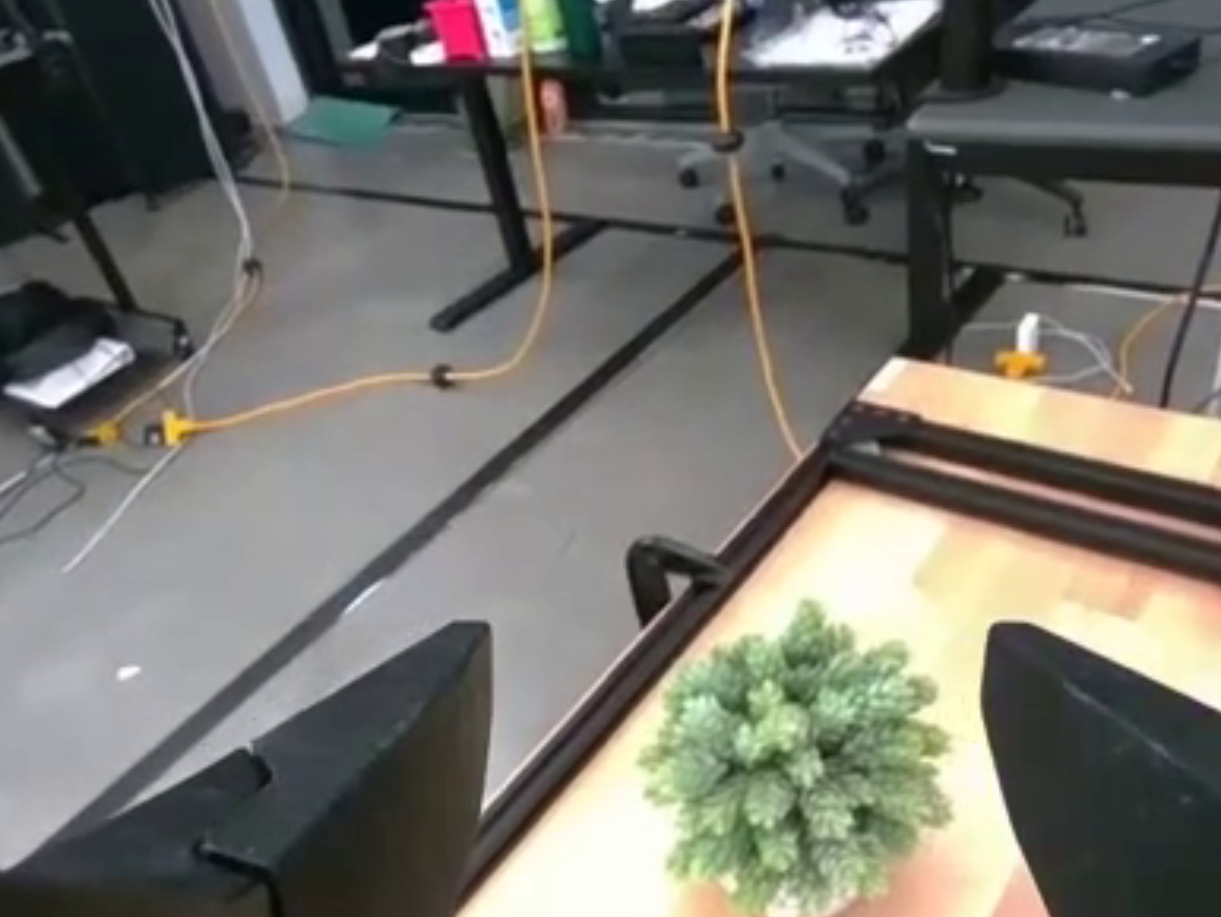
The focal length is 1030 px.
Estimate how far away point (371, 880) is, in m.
0.074
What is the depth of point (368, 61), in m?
2.762
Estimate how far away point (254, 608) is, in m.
2.337
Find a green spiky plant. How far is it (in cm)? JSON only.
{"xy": [792, 757], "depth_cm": 46.1}
